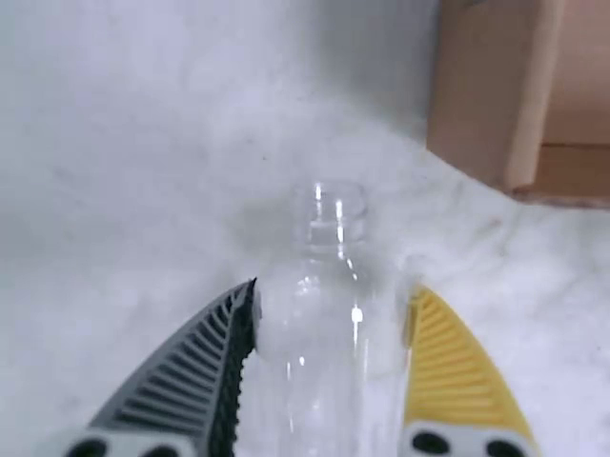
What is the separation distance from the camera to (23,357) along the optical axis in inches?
5.73

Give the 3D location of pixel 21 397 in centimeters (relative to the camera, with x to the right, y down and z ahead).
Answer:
(-10.0, 5.8, 15.1)

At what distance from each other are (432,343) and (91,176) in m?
0.10

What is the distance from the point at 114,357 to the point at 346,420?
0.08 metres

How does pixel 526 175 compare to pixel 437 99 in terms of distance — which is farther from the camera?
pixel 437 99

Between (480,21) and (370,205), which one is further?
(370,205)

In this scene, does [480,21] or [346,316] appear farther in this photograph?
[346,316]

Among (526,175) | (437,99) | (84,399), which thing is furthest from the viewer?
(84,399)

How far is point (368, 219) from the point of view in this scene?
0.429 ft

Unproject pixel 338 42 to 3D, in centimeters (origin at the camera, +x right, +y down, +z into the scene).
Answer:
(0.9, -5.1, 11.6)

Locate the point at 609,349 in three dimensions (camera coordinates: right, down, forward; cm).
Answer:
(10.1, 4.0, 14.3)

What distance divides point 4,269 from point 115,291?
0.04m

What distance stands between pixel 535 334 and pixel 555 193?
8.6cm

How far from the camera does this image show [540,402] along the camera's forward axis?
0.15 meters

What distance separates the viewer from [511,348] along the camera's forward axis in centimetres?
14.4

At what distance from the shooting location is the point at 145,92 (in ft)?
0.39

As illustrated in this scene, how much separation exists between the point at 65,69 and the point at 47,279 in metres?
0.06

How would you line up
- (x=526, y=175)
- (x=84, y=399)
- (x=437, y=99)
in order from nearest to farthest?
(x=526, y=175), (x=437, y=99), (x=84, y=399)

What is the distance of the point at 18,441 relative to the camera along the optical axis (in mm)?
157

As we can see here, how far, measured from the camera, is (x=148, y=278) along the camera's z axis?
0.14 metres

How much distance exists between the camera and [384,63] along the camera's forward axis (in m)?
0.12

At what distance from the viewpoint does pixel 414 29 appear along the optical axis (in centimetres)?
11.5

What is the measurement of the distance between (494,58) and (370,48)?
46mm
